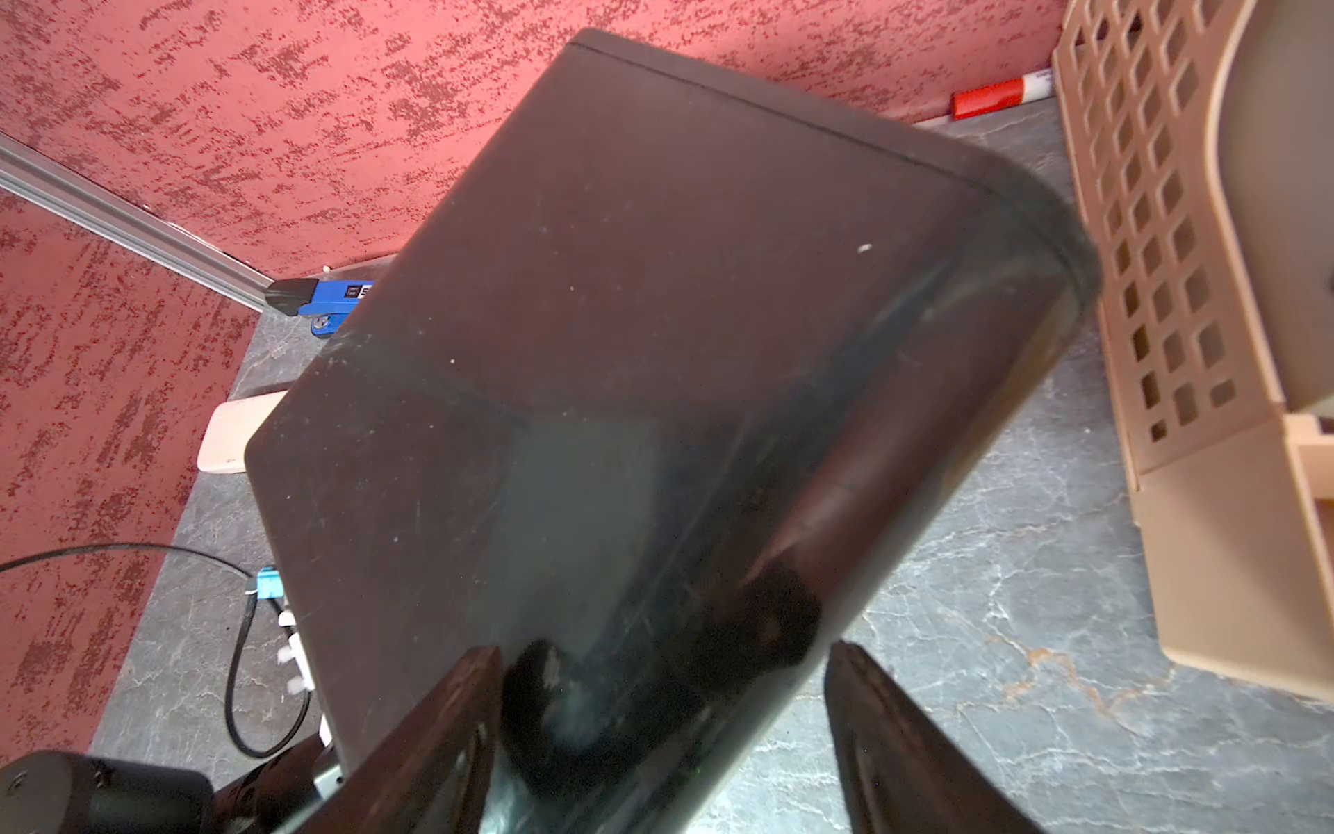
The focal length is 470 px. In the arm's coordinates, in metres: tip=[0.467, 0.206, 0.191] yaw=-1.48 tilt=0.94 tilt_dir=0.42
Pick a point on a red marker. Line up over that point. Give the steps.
Red marker: pixel (1000, 94)
Spot straight below the gripper: (661, 675)
Offset right in the image ~ 0.160 m
Offset up in the image ~ 0.299 m
Image right, in the arm's axes = (cos(yaw), sin(yaw)) = (cos(-1.48), sin(-1.48)) = (0.091, -0.996)
Image up, in the arm's axes = (-sin(yaw), cos(yaw)) = (0.996, 0.091)
Move = offset right * image right + offset up * image up = 0.160 * (0.091, -0.996) + 0.299 * (0.996, 0.091) = (0.312, -0.132) m
Target = tip + move = (0.467, 0.206) + (0.312, -0.132) = (0.779, 0.074) m
Length of the move = sqrt(0.312**2 + (-0.132)**2) = 0.339 m
Already lined up (within 0.02 m)? 0.339 >= 0.02, so no
